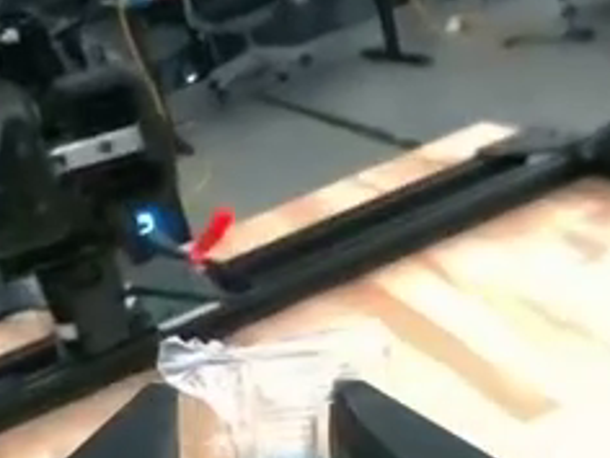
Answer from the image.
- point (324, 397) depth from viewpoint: 11.3 cm
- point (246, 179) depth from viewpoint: 335.8 cm
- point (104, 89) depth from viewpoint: 34.4 cm
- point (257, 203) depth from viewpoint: 309.0 cm
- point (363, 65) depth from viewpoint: 447.6 cm
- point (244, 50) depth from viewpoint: 465.2 cm
